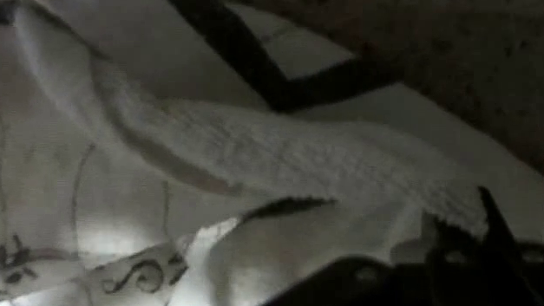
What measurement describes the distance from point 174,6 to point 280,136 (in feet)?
0.18

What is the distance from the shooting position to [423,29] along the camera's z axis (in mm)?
190

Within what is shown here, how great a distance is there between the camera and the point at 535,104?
19.7 centimetres

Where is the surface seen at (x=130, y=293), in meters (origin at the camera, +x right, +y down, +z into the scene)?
(-0.059, 0.059, 0.275)

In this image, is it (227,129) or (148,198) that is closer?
(227,129)

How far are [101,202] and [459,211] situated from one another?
13.0 cm

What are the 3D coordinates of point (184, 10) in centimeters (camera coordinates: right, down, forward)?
(-2.6, -4.2, 19.4)

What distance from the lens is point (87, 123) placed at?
20.2 cm

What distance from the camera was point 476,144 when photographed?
20.0 cm

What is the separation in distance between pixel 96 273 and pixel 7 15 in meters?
0.11

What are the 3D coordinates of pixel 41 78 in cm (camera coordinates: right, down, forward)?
(-7.0, -2.3, 20.5)

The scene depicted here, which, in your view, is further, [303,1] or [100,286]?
[100,286]

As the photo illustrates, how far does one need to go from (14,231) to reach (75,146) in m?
0.05

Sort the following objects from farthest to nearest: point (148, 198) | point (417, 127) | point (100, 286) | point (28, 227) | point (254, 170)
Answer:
point (100, 286)
point (28, 227)
point (148, 198)
point (417, 127)
point (254, 170)

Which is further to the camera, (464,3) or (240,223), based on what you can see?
(240,223)

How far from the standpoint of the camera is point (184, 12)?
19.4cm

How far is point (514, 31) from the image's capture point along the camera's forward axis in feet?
0.60

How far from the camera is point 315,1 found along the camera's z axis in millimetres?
193

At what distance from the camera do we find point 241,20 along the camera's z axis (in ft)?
0.64

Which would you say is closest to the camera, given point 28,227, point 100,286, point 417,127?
point 417,127

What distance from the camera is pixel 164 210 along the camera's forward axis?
0.22 metres

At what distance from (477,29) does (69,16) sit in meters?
0.12

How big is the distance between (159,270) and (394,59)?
0.433 feet
